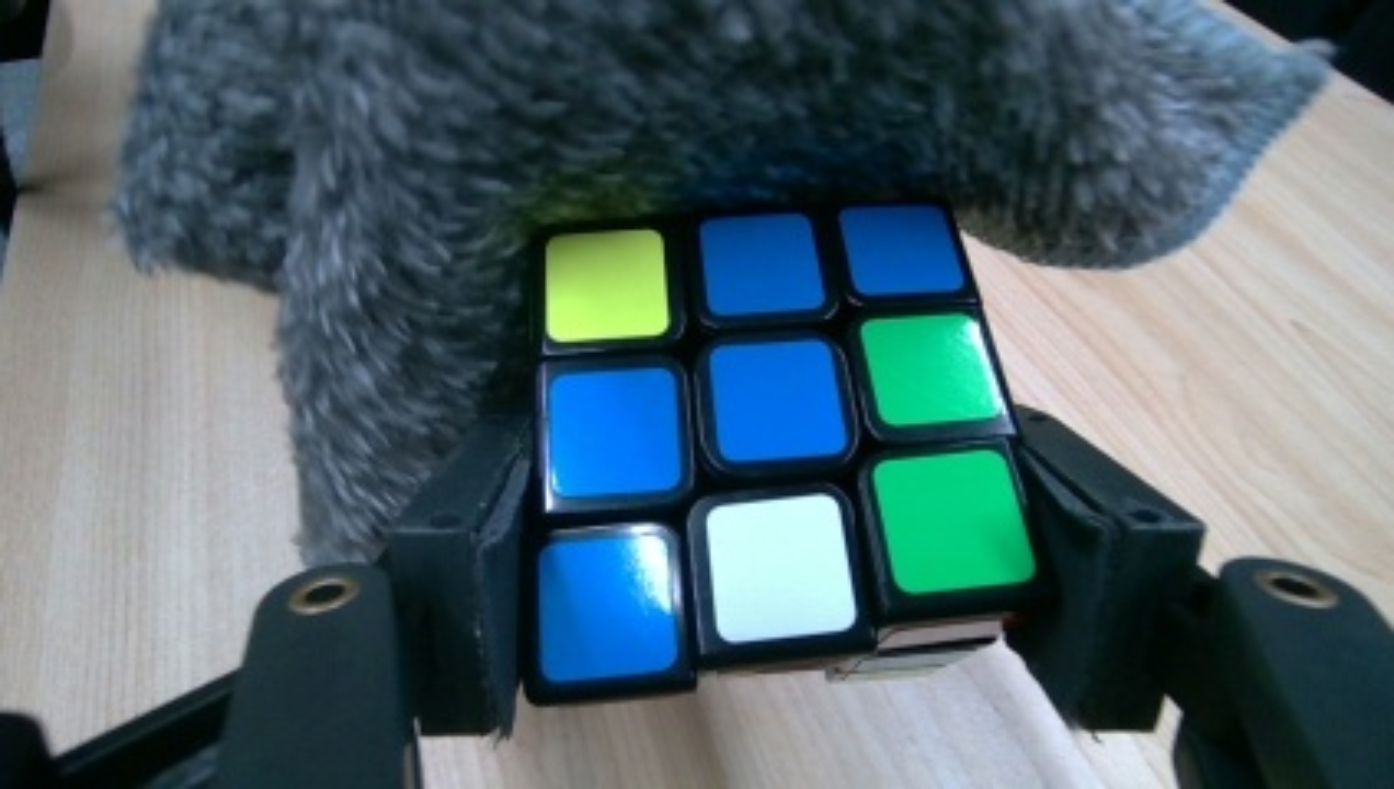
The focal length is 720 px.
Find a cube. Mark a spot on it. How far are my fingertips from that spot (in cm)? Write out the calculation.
Where the fingertips would meet: pixel (752, 436), depth ≈ 11.2 cm
Cube: pixel (767, 445), depth ≈ 8.0 cm
Ahead = object depth - fingertip depth = 8.0 - 11.2 = -3.2 cm
Right of the fingertips ≈ -0.1 cm
Down from the fingertips ≈ -0.1 cm
Distance = √(ahead² + right² + down²) = √((-3.2)² + (-0.1)² + (-0.1)²) = 3.2 cm
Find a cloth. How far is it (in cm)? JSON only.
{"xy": [692, 126], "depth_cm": 9.4}
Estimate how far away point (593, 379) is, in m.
0.08
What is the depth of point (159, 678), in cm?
16.4
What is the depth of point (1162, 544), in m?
0.07
